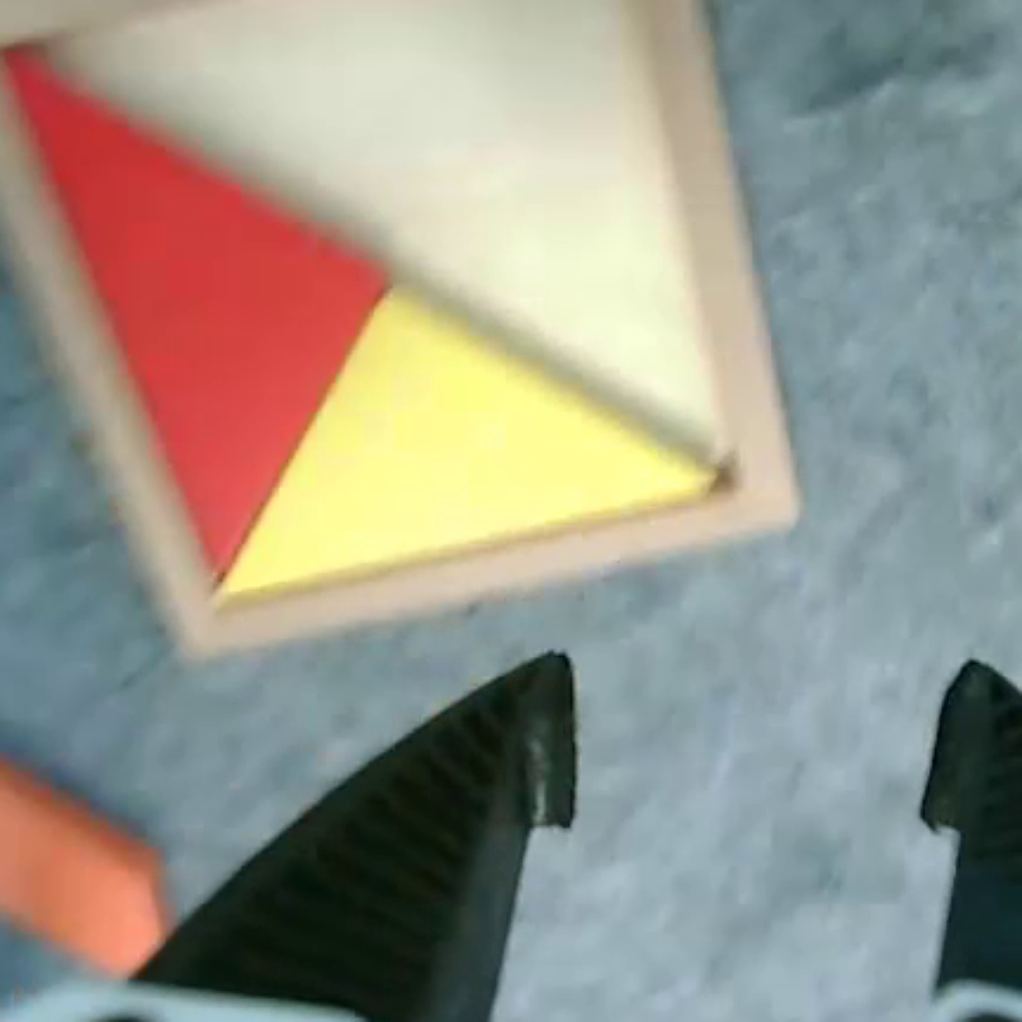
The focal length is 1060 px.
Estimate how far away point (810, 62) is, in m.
0.186
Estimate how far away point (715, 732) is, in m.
0.229
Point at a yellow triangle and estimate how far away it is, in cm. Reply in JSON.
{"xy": [443, 445], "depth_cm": 19.5}
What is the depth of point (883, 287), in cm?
20.0
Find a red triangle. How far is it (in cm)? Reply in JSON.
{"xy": [237, 308], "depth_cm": 18.4}
